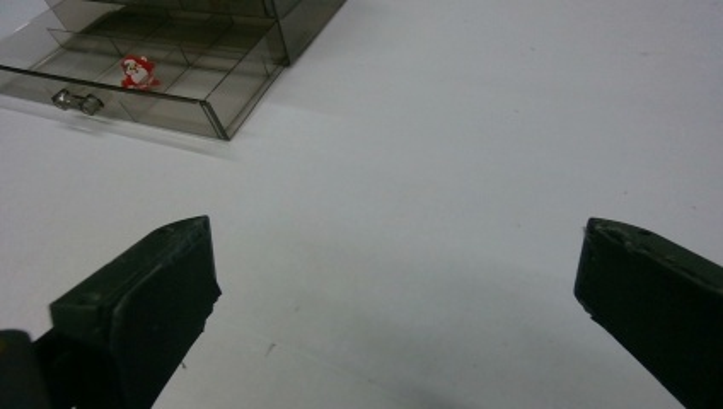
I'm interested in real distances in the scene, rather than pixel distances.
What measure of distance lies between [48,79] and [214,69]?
10.6cm

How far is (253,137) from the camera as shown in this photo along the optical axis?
9.18 inches

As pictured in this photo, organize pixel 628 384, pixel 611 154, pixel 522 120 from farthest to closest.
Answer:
pixel 522 120
pixel 611 154
pixel 628 384

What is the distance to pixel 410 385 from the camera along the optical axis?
0.137 m

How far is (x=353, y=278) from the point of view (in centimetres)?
16.6

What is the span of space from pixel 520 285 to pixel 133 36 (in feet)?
1.226

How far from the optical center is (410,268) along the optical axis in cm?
16.7

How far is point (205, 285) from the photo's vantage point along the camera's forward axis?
0.080 meters

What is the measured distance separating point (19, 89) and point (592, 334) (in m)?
0.397

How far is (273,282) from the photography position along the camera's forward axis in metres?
0.168

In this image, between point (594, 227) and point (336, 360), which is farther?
point (336, 360)

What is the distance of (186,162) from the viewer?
224mm

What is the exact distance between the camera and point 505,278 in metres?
0.159

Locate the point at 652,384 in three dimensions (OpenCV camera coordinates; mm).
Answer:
(103, 64, 130)

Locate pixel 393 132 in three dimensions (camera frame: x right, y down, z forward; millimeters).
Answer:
(19, -44, 225)

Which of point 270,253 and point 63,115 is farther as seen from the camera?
point 63,115

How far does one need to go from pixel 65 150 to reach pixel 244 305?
0.602 feet
